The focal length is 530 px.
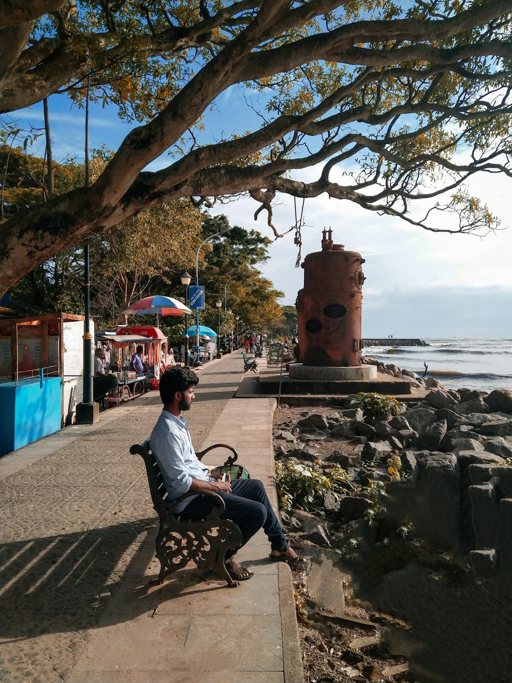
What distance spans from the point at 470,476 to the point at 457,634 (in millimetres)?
2248

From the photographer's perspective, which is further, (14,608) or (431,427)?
(431,427)

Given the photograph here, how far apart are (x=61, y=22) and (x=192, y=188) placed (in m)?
2.24

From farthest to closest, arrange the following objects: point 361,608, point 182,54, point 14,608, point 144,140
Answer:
point 182,54
point 144,140
point 361,608
point 14,608

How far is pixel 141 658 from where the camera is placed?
2.95 metres

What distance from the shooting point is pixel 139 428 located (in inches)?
423

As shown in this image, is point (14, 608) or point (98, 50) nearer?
point (14, 608)

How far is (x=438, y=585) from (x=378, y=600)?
693mm

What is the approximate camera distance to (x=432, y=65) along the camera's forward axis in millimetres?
7785

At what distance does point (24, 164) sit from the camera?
24391 millimetres

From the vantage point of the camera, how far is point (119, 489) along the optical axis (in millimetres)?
6375

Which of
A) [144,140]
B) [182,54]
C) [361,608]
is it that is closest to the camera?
[361,608]

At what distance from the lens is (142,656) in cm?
297

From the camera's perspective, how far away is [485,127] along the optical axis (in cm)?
947

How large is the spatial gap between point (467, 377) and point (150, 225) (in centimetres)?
3004

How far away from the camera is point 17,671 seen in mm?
2922

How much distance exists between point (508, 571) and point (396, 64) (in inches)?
232

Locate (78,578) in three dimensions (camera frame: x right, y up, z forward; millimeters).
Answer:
(-1337, -1786, 4012)

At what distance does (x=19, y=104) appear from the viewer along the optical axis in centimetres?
553

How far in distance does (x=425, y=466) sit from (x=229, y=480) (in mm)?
2905

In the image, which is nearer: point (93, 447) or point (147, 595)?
point (147, 595)

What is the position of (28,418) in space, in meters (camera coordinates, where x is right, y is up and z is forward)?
(-4.41, -1.50, 10.31)

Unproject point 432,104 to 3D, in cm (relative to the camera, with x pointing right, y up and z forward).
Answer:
(275, 367, 827)
